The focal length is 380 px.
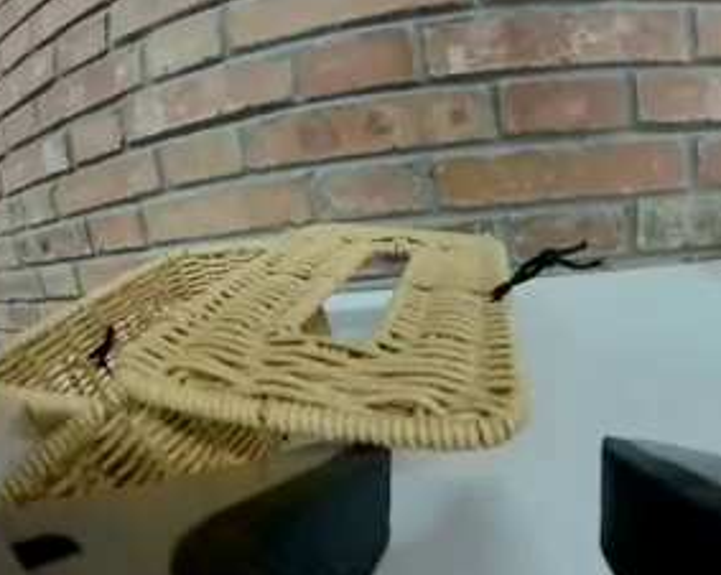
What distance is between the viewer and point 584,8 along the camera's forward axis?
0.22 m

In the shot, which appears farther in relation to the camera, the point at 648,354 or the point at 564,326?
the point at 564,326

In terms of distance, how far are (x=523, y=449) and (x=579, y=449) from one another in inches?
1.04

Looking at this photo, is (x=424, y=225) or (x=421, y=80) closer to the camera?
(x=421, y=80)

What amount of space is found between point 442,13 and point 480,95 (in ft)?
0.25

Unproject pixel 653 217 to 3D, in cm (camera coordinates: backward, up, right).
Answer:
(-26.6, 6.0, 25.2)

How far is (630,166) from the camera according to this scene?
258mm

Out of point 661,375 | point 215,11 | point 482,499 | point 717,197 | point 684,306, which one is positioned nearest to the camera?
point 482,499

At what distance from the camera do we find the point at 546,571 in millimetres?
110

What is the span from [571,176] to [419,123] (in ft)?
0.46

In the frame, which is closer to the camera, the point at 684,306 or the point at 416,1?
the point at 684,306

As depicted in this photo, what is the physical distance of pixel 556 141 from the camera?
10.78 inches

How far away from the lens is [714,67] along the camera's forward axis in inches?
7.73

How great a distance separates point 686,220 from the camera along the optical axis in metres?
0.26

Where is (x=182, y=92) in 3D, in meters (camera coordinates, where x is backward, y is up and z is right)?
(-0.375, 0.189, -0.191)

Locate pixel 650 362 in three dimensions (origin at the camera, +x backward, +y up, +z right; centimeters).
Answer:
(-18.0, -4.9, 16.5)

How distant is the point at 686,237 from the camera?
0.855 ft

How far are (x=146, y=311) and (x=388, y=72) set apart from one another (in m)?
0.26

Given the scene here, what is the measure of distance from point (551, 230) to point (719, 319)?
0.525 ft

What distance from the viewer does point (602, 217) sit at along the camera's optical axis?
284mm

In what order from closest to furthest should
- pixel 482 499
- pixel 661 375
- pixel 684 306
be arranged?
1. pixel 482 499
2. pixel 661 375
3. pixel 684 306

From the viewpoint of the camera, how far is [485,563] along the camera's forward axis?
12.2 cm

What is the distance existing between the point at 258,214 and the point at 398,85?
0.19 meters
